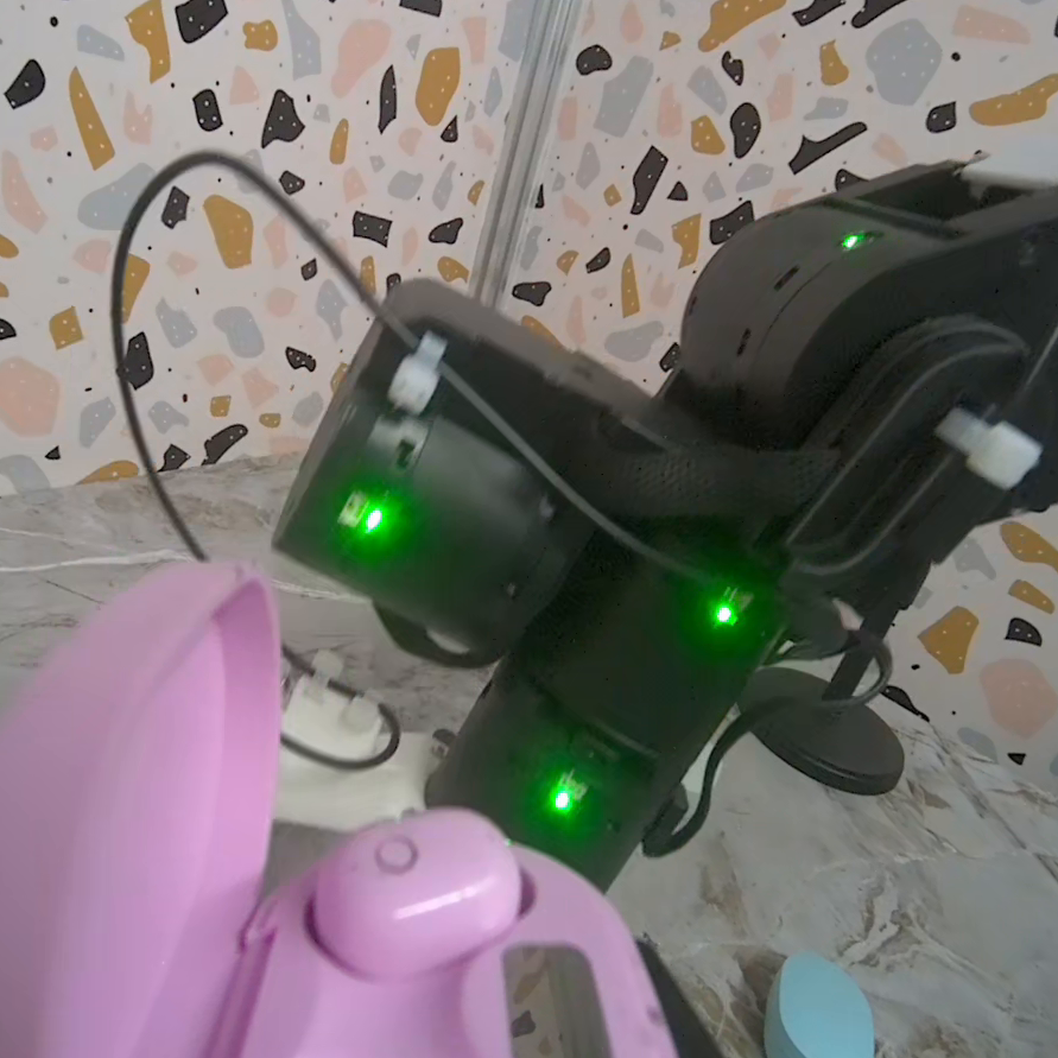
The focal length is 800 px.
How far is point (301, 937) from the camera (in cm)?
7.7
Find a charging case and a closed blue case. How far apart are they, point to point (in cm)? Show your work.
Charging case: pixel (298, 1038), depth ≈ 6.6 cm
Closed blue case: pixel (821, 1026), depth ≈ 34.3 cm
Gap in the image plane ≈ 23.6 cm
Depth gap = 34.3 − 6.6 = 27.7 cm
Distance = √(gap in the image plane² + depth gap²) = √(23.6² + 27.7²) = 36.4 cm
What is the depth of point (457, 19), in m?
0.729
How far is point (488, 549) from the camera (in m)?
0.175
